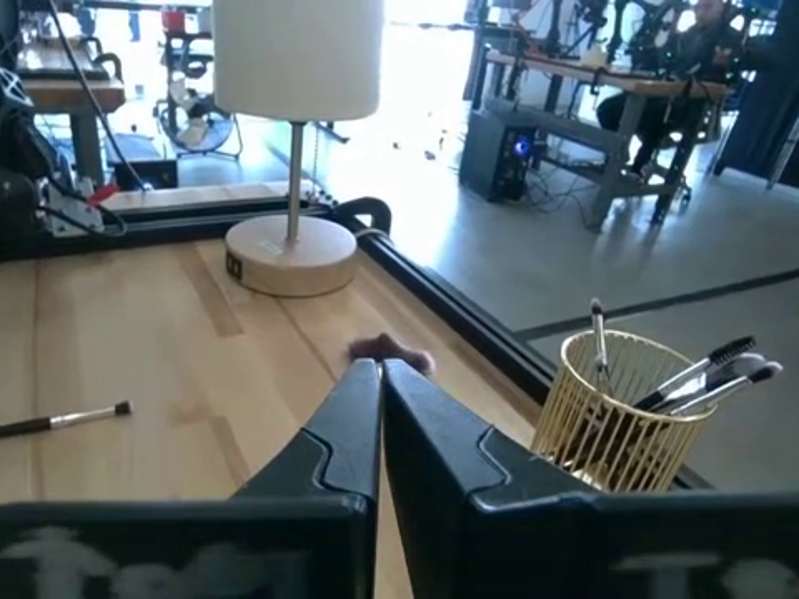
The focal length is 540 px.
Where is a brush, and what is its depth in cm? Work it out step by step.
Location: (383, 346)
Edges: (351, 343), (432, 360)
Apparent span = sqrt((432 - 351)^2 + (360 - 343)^2) = 83 px
Real span: about 6.9 cm
Distance = focal length * real span / apparent span = 540 * 6.9 / 83 = 44.9 cm
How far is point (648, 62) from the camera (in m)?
3.07
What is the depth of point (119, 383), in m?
0.40
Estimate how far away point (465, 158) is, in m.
3.63
